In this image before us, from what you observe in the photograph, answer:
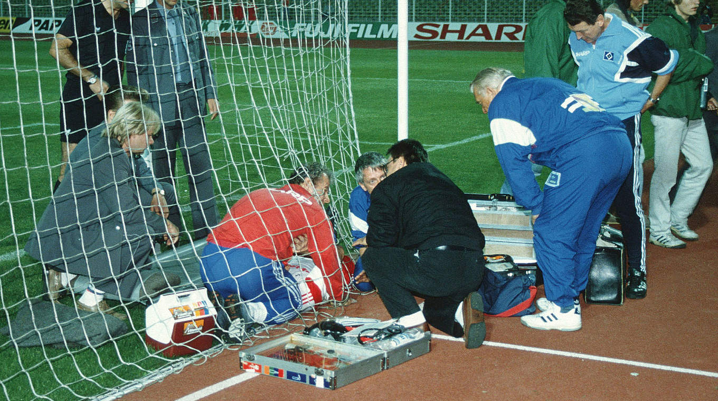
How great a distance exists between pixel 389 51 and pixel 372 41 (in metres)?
4.40

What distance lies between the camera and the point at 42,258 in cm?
449

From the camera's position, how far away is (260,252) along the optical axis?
4.50 m

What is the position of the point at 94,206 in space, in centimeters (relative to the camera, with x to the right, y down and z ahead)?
(-159, 3, 459)

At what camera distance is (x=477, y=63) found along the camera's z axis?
20.8 m

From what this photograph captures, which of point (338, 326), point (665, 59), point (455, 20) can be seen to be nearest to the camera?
point (338, 326)

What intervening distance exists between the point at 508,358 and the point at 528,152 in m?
1.17

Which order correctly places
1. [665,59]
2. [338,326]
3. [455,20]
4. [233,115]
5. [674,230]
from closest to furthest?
[338,326] → [665,59] → [674,230] → [233,115] → [455,20]

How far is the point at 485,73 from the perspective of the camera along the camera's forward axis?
449 centimetres

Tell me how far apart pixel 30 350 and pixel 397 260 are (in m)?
2.06

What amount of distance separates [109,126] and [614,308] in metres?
3.39

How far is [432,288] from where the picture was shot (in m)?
4.29

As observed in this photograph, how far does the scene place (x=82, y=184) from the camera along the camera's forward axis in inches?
181

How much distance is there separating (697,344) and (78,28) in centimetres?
466

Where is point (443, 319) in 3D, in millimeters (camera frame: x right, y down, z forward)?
(487, 689, 4414)

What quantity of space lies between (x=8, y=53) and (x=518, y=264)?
858 inches

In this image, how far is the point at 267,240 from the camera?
14.9 ft

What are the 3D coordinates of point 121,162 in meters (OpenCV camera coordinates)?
(-1.46, -0.23, 4.69)

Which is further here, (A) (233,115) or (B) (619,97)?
(A) (233,115)

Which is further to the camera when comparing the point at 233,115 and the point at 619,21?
the point at 233,115

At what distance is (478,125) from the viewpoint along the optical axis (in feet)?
38.9

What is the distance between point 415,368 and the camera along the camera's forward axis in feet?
13.0
